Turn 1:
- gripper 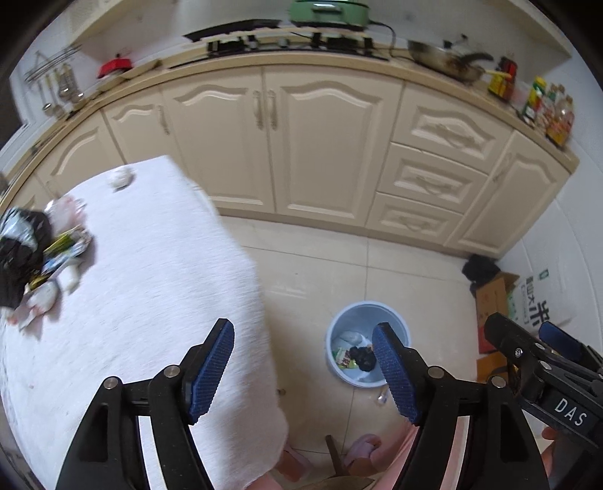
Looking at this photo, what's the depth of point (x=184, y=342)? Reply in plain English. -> Estimated at 15.5 cm.
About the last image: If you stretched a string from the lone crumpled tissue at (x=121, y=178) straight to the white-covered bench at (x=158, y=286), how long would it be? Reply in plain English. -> I get 20.2 cm.
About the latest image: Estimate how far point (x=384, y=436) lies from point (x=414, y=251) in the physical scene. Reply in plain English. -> Approximately 83.7 cm.
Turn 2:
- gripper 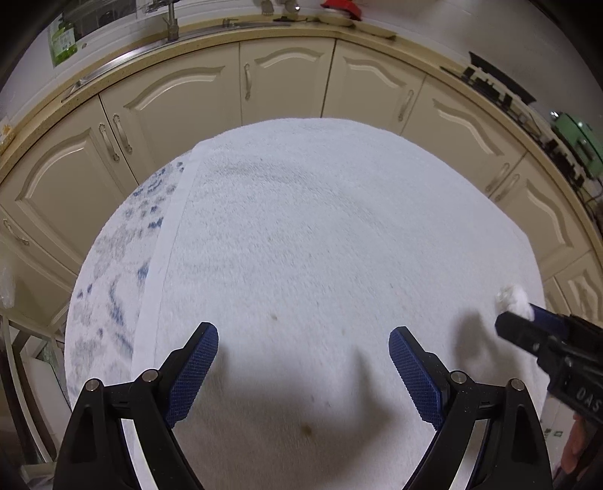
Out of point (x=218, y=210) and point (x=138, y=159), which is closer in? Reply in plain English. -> Point (x=218, y=210) is closest.
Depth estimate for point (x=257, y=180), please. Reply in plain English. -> 23.4 cm or so.
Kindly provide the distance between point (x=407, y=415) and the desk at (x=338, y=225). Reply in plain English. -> About 18.1 cm.
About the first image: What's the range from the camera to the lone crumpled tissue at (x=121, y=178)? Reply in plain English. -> Somewhere near 24.3 cm.
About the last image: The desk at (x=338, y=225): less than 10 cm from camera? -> no
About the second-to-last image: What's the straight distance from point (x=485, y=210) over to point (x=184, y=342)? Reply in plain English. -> The distance is about 105.2 cm.
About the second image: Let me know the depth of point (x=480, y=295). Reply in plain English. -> That's 19.8 cm.
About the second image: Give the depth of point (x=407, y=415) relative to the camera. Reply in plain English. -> Looks like 14.7 cm.
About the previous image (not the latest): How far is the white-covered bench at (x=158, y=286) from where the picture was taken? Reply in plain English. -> Maybe 17.8 cm.
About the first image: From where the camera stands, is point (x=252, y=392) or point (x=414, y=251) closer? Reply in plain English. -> Closer: point (x=252, y=392)
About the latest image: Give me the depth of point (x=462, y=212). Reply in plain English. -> Around 24.7 cm.
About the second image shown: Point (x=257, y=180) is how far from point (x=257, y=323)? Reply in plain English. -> Around 14.8 cm, point to point.
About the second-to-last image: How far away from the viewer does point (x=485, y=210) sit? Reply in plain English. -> Maybe 73.0 cm.
